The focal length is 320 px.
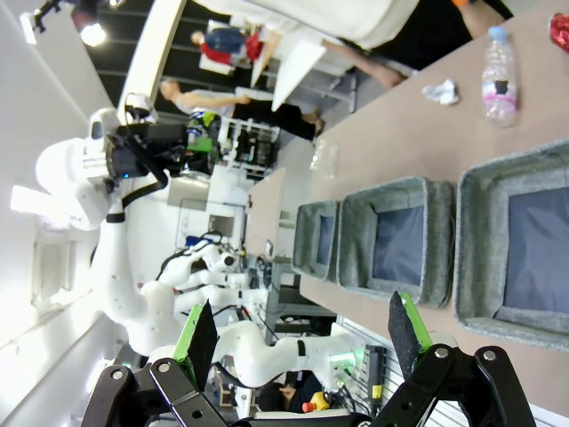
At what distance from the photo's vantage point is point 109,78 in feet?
15.858

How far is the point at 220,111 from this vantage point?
2934mm

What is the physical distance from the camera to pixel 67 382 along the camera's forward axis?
2.633 m

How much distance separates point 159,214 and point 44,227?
3.079 metres

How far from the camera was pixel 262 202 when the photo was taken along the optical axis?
241.8 centimetres

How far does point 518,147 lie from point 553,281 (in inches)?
8.11

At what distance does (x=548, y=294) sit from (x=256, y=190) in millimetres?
2400

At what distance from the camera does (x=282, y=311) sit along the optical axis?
2.062m

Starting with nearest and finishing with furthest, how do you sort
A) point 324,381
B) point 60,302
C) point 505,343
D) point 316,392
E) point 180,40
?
point 505,343 < point 324,381 < point 316,392 < point 60,302 < point 180,40

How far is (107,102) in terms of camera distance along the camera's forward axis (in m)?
3.349

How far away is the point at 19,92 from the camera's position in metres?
1.529

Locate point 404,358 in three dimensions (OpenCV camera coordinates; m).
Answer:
(0.047, 0.053, 0.112)

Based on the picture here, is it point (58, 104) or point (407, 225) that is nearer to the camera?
point (407, 225)

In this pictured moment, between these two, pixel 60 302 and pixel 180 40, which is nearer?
pixel 60 302

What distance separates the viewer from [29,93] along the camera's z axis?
1669mm

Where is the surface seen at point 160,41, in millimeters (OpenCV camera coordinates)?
(-2215, -3203, 4979)

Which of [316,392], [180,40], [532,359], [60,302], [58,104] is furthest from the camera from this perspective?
[180,40]

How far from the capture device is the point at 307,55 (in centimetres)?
169.2

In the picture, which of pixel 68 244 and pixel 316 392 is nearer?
pixel 316 392

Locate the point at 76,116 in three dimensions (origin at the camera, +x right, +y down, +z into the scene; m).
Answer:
(-1.985, -0.988, 2.570)

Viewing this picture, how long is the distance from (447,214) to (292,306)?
170.1 centimetres

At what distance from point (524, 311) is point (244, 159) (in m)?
4.338

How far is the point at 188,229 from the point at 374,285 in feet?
16.435
